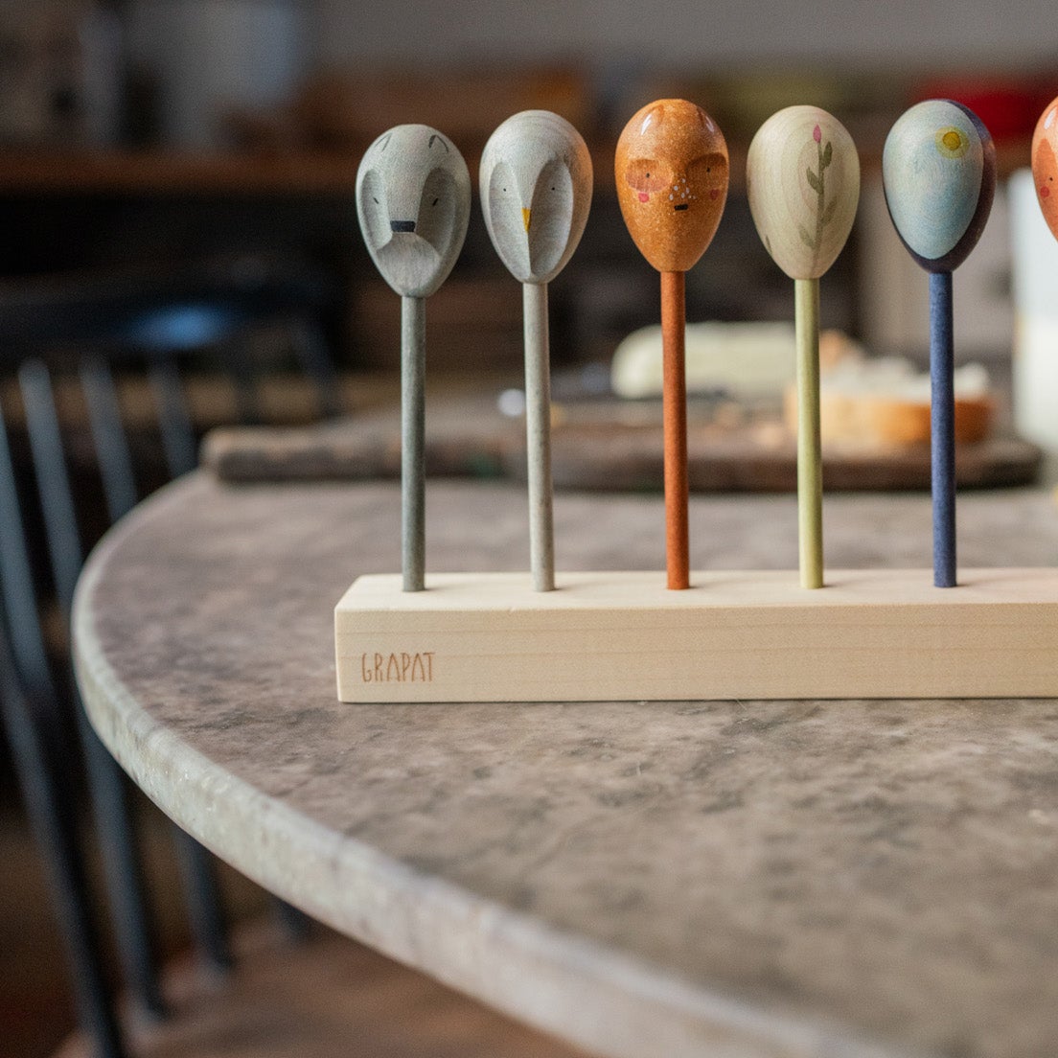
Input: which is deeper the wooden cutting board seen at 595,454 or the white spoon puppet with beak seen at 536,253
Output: wooden cutting board
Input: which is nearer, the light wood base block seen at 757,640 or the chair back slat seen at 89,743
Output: light wood base block
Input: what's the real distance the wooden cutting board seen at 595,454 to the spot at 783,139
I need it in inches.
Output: 12
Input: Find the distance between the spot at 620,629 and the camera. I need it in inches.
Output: 29
